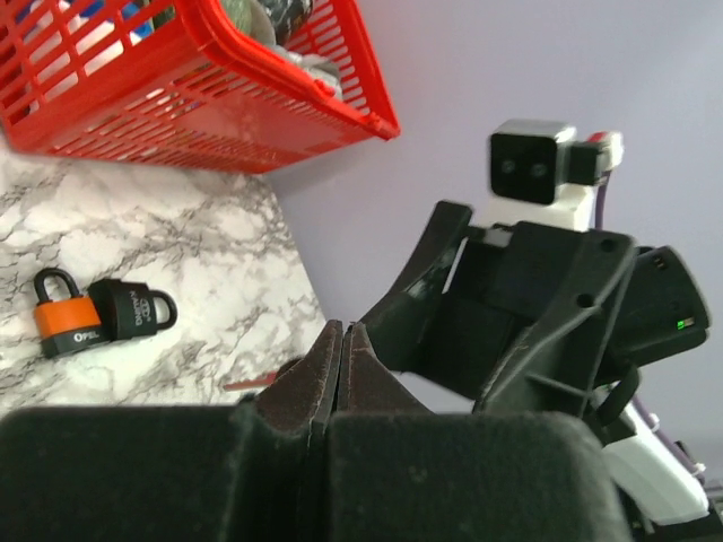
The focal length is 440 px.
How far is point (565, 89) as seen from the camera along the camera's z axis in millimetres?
631

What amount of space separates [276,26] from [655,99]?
0.52 meters

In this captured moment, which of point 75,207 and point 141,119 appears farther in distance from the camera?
point 75,207

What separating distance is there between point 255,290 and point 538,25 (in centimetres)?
54.9

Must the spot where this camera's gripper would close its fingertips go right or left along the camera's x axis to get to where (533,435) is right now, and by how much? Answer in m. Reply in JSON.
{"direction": "right", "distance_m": 0.019}

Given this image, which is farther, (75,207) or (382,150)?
(382,150)

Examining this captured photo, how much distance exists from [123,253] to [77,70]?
18.0 cm

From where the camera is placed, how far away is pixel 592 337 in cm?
20.0

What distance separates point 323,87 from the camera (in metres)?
0.38

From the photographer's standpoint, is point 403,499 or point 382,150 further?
point 382,150

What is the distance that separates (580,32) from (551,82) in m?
0.07

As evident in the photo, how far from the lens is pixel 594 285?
19.3 cm

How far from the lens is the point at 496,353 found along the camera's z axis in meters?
0.23

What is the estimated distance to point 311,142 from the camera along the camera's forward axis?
0.59 metres

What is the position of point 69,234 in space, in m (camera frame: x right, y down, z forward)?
(-0.262, -0.037, 0.389)

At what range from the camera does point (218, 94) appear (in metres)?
0.35

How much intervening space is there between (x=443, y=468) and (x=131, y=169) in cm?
53.3

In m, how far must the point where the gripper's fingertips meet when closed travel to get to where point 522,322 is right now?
0.12

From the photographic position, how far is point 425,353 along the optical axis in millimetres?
247

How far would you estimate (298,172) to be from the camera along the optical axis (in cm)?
77.9

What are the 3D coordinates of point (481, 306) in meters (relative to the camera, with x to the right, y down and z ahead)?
(0.063, 0.016, 0.238)

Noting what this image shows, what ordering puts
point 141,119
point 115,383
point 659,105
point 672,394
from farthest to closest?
point 672,394 > point 659,105 > point 115,383 > point 141,119

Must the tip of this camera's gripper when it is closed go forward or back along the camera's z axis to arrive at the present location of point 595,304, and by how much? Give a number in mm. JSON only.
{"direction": "forward", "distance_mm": 38}

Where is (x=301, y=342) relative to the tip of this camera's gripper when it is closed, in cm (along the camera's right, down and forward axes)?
(-9.2, 8.4, 53.6)

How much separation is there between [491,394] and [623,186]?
61.3 centimetres

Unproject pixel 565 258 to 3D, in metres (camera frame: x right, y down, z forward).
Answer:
(0.101, -0.009, 0.221)

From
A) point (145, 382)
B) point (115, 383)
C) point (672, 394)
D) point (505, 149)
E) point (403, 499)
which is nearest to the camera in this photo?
point (403, 499)
